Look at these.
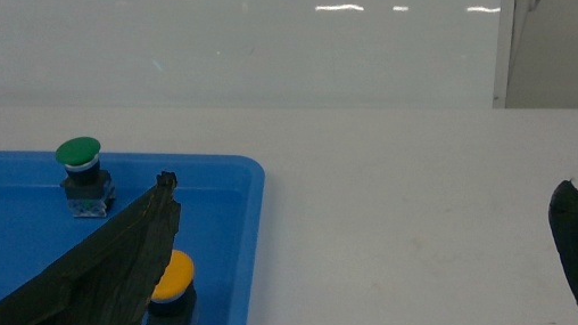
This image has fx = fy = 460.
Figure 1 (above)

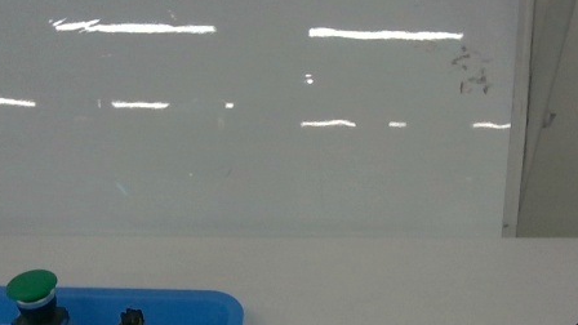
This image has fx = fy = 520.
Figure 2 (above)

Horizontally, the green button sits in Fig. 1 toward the left.
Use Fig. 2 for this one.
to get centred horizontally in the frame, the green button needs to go right.
